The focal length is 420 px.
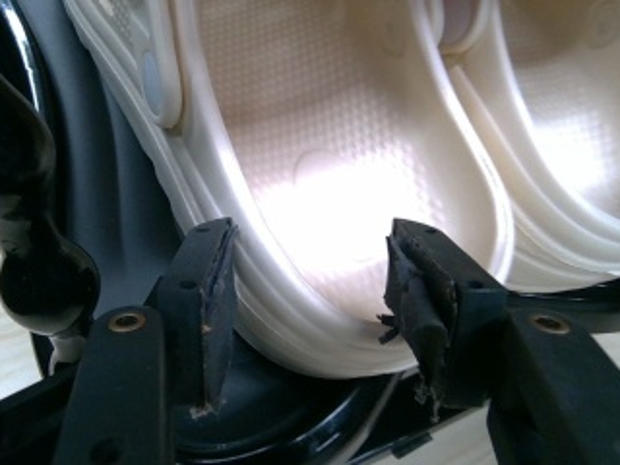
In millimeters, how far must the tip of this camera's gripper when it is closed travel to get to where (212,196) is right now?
33

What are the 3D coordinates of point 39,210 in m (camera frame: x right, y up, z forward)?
(-0.039, 0.003, 0.058)

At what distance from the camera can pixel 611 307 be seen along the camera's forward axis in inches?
7.03

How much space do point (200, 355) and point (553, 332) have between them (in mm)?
57

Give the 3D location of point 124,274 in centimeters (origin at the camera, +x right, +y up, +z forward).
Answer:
(-6.5, -1.5, 14.2)

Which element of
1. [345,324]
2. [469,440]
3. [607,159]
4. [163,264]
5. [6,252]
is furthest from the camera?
[469,440]

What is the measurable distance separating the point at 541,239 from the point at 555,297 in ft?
0.117

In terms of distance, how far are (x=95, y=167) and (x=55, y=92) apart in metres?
0.040

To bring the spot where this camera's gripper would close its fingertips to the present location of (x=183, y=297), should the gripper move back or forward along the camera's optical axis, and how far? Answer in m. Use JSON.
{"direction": "back", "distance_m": 0.044}

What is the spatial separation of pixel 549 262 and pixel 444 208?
45 millimetres

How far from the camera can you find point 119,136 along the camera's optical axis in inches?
6.29

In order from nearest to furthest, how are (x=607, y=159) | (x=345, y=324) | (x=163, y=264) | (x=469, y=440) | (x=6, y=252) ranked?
(x=6, y=252), (x=345, y=324), (x=163, y=264), (x=607, y=159), (x=469, y=440)

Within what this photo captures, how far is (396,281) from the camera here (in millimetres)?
99

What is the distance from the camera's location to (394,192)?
0.157 meters

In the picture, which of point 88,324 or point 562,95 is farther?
point 562,95

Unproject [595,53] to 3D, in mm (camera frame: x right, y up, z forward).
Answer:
(116, 73, 181)

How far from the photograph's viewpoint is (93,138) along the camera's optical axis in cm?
15.8

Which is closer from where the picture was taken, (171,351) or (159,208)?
(171,351)

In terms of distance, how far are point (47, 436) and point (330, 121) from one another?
0.436 ft

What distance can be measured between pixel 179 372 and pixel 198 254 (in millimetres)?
23

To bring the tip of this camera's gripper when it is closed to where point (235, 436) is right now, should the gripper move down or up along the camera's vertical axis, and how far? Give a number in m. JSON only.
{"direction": "down", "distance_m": 0.053}

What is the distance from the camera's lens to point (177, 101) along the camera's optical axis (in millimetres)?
117

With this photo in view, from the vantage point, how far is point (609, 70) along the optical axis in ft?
0.583

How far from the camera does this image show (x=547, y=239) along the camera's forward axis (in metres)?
0.152

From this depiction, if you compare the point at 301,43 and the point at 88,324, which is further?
the point at 301,43

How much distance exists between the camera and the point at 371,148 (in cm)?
16.0

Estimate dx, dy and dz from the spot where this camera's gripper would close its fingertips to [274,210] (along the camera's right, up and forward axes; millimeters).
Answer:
(-14, 16, 36)
